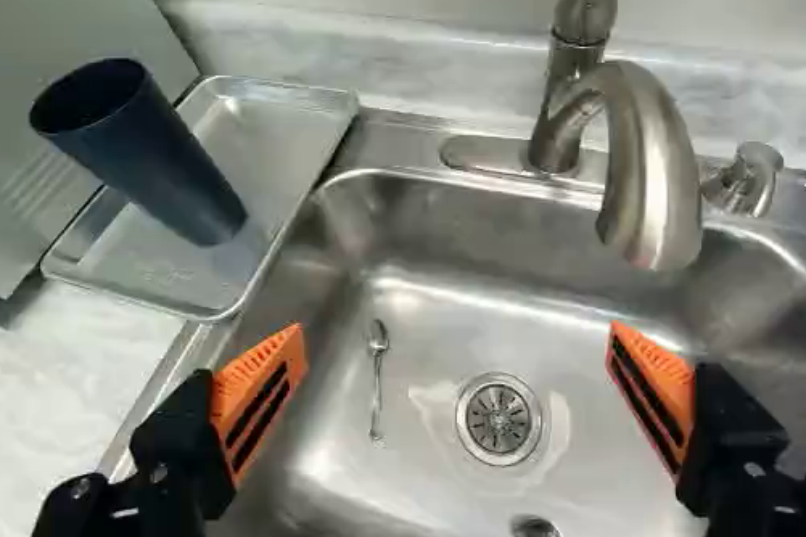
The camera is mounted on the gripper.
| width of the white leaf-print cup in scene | not visible |
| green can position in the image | not in the image |
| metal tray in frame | true |
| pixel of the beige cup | not found |
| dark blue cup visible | true |
